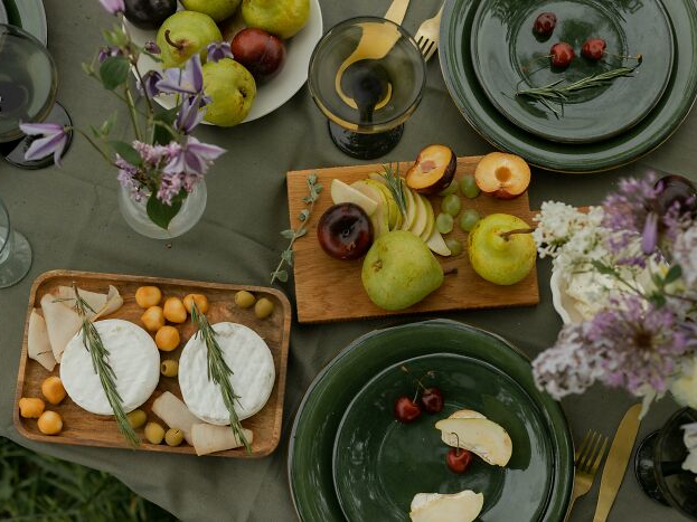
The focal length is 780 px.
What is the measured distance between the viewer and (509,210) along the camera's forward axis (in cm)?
116

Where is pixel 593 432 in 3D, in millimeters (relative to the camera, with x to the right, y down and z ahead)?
(357, 250, 1134)

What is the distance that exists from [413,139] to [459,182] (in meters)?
0.10

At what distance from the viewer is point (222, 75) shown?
1038mm

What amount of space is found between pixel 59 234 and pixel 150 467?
1.23ft

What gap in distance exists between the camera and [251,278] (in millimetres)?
1187

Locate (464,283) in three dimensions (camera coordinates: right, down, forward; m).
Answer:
(0.17, 0.03, 1.15)

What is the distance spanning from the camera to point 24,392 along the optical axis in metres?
1.14

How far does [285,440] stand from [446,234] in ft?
1.27

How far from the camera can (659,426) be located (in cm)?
113

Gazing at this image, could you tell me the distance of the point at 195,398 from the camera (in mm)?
1092

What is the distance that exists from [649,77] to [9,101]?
2.97 ft

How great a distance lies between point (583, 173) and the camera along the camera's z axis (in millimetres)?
1155

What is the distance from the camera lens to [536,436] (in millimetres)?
1086

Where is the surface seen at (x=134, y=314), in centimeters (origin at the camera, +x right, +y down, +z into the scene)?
(-32, 8, 116)

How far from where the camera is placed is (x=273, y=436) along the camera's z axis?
1116 millimetres

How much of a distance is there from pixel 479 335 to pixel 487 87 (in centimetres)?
36

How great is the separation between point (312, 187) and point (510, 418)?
44cm
